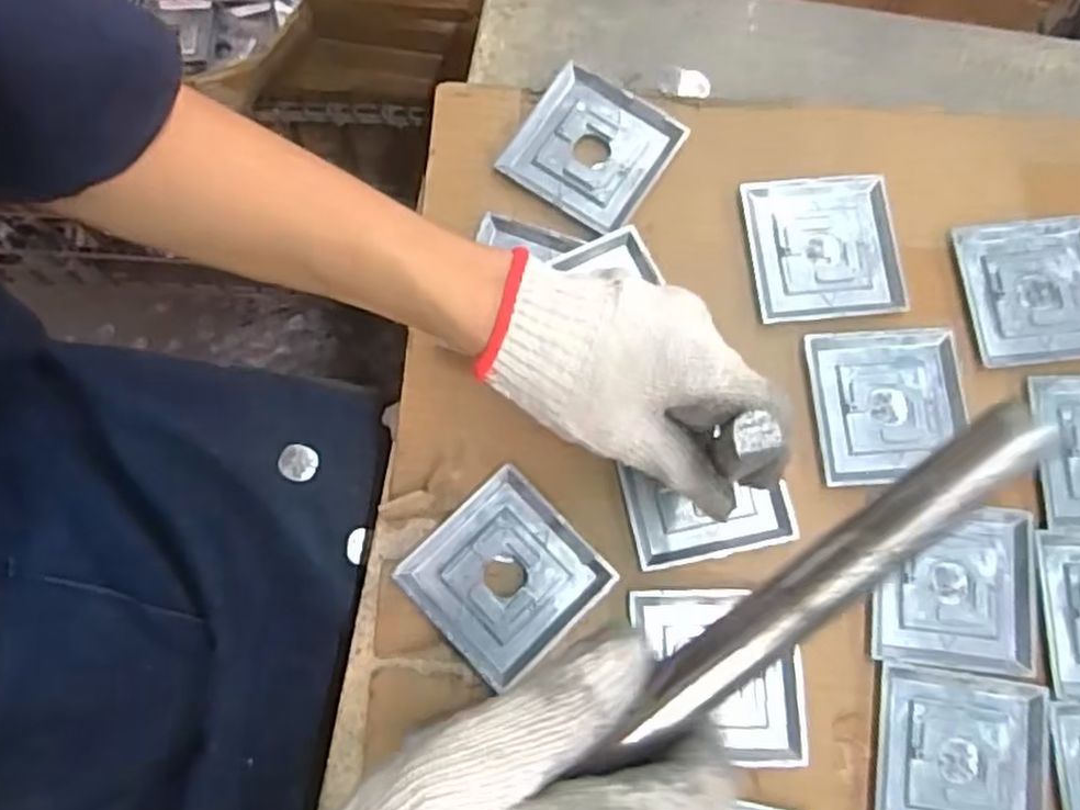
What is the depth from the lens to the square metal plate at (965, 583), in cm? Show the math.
Edge pixels: (986, 507), (986, 674)
True span across the line of sight ~ 9.5 cm
Apparent span = 674 - 507 = 167 px
Focal length ~ 790 px
Depth = focal length * true span / apparent span = 790 * 9.5 / 167 = 44.9 cm
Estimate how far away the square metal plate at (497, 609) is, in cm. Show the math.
Edge pixels: (440, 634), (564, 518)
True span across the line of sight ~ 9.4 cm
Apparent span = sqrt((564 - 440)**2 + (634 - 518)**2) = 170 px
Depth = focal length * true span / apparent span = 790 * 9.4 / 170 = 43.7 cm
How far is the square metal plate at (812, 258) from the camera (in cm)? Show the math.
Edge pixels: (749, 258), (897, 243)
True span across the line of sight ~ 9.2 cm
Apparent span = sqrt((897 - 749)**2 + (258 - 243)**2) = 149 px
Depth = focal length * true span / apparent span = 790 * 9.2 / 149 = 48.8 cm
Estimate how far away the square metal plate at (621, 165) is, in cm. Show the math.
Edge pixels: (530, 111), (651, 190)
True span across the line of sight ~ 9.2 cm
Apparent span = sqrt((651 - 530)**2 + (190 - 111)**2) = 145 px
Depth = focal length * true span / apparent span = 790 * 9.2 / 145 = 50.1 cm
